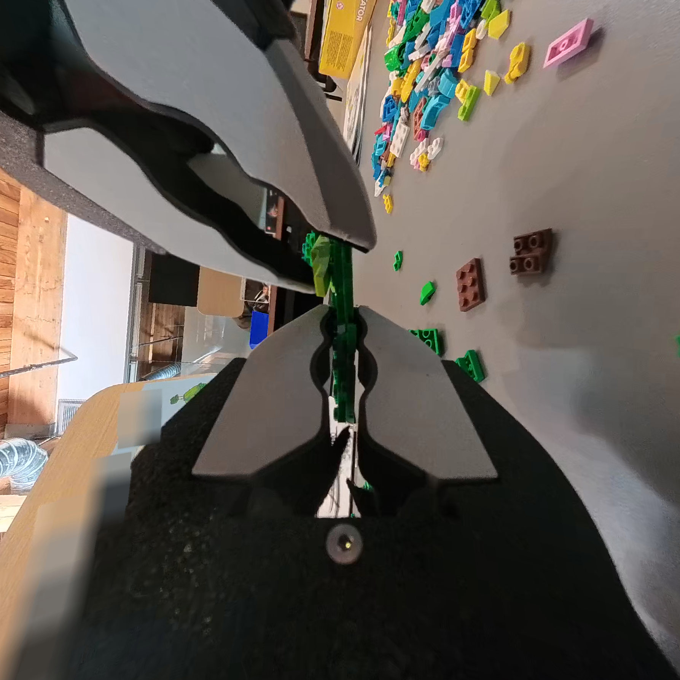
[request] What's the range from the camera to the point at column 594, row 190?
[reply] Roughly 4.0 inches
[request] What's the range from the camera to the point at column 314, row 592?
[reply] Roughly 1.8 inches
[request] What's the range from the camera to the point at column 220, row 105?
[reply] Roughly 2.7 inches
